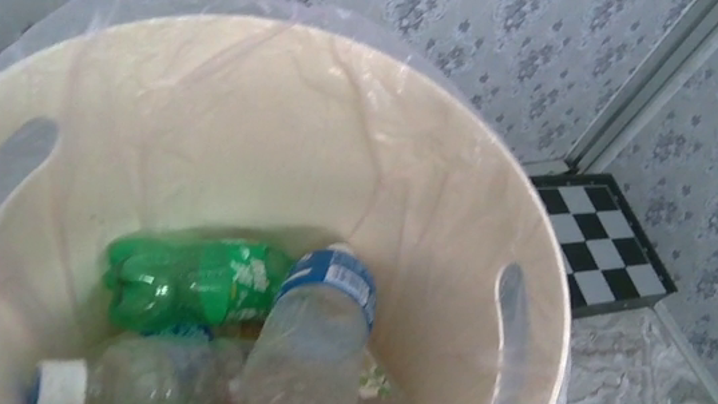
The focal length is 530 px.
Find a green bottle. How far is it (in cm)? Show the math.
Pixel: (167, 282)
Endpoints: (196, 323), (199, 240)
Span in the image = √((199 − 196)² + (323 − 240)²) = 83 px
Physical span ≈ 5.7 cm
Depth = focal length × physical span ÷ span in the image = 530 × 5.7 ÷ 83 = 36.4 cm
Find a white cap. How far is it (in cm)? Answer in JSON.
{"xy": [58, 393], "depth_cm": 26.2}
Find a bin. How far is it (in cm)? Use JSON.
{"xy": [280, 129], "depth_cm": 32.9}
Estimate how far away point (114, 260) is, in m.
0.330
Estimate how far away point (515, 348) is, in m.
0.251
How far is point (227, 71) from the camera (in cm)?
29.0
